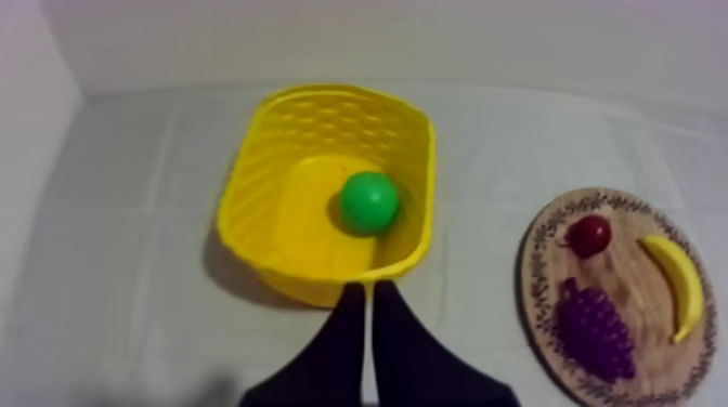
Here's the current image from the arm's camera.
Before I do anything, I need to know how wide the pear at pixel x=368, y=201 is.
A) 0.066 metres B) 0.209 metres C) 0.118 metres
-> A
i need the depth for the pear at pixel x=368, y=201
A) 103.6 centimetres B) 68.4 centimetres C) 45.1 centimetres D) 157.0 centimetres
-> C
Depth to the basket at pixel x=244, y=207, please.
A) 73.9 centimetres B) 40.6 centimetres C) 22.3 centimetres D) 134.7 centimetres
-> B
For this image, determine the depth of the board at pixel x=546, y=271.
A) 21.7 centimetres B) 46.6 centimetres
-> B
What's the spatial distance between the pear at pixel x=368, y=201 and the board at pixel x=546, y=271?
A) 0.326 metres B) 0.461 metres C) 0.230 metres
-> C
